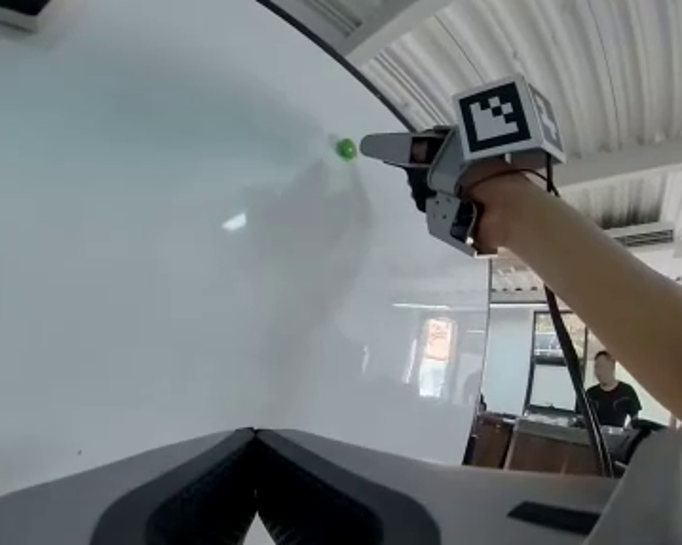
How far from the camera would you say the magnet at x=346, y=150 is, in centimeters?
approx. 37.5 centimeters

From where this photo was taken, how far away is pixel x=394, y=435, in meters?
approx. 0.425 meters

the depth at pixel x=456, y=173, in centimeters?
approx. 25.5 centimeters

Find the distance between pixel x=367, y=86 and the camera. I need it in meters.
approx. 0.450 meters

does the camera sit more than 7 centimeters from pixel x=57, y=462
yes

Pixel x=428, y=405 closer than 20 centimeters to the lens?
no

